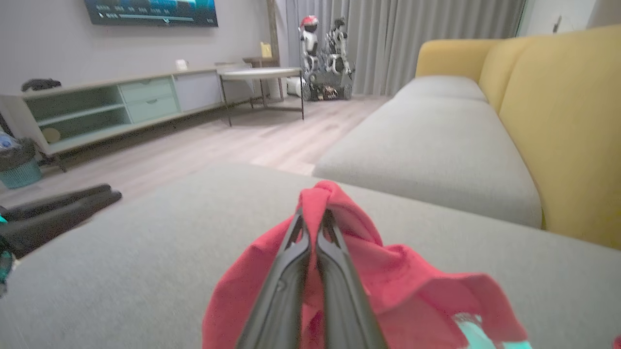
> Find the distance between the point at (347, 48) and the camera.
roughly 3.45 m
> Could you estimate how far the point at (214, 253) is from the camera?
roughly 0.33 m
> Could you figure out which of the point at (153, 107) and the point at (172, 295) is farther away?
the point at (153, 107)
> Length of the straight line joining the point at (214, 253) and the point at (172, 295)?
roughly 0.07 m
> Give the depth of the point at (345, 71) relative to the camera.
roughly 3.19 m
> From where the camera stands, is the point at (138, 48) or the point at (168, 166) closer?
the point at (168, 166)
